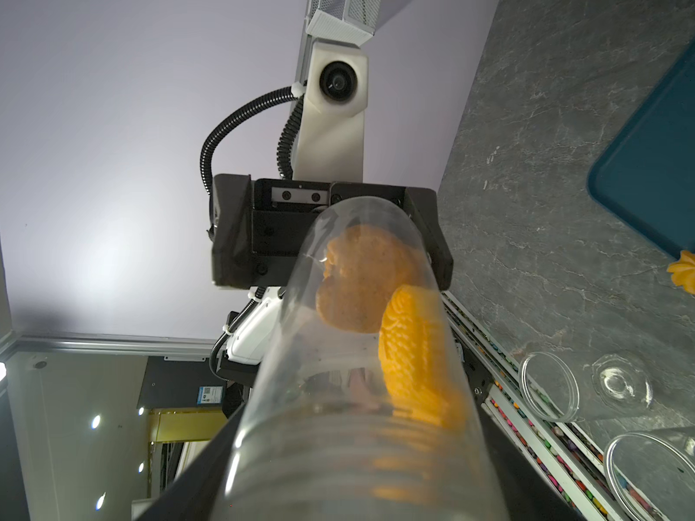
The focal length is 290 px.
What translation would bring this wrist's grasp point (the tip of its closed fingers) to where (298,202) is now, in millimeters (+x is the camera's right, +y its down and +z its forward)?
(-36, -84, 97)

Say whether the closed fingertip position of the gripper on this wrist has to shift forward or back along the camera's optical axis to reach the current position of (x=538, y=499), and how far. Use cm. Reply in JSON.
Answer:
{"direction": "back", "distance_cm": 3.4}

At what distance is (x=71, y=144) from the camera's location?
0.572m

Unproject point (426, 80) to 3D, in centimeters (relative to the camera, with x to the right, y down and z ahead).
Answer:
(18.1, -38.3, 64.9)

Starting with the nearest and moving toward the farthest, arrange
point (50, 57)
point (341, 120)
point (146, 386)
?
point (341, 120), point (50, 57), point (146, 386)

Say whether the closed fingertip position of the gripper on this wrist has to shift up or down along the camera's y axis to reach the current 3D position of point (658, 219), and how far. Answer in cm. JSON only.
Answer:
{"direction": "up", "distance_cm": 9.0}

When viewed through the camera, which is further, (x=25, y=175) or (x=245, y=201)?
(x=25, y=175)

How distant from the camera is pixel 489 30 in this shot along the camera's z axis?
2.029 feet

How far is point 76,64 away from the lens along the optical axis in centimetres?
53.0

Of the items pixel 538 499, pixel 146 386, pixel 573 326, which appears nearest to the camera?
pixel 538 499

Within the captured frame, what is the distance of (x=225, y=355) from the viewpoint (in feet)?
1.340

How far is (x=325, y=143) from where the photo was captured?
0.561 feet

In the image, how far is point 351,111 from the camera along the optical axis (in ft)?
0.508

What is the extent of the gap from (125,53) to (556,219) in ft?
2.579

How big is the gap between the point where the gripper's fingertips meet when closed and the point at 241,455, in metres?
0.038

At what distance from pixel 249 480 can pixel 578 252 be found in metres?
0.476

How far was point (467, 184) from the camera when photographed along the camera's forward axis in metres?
0.630

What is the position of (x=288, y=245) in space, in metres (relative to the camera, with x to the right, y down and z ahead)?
(-0.037, -0.009, 0.189)

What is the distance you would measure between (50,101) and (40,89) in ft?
0.065

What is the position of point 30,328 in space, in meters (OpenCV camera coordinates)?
(-0.708, 0.140, 0.680)

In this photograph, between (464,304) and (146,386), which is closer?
(464,304)

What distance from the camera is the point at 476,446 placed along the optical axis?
72 mm

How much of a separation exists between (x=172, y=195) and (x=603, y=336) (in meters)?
0.784

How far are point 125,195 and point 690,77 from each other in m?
0.896

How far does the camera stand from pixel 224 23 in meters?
0.551

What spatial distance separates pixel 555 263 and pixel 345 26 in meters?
0.497

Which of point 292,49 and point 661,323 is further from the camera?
point 292,49
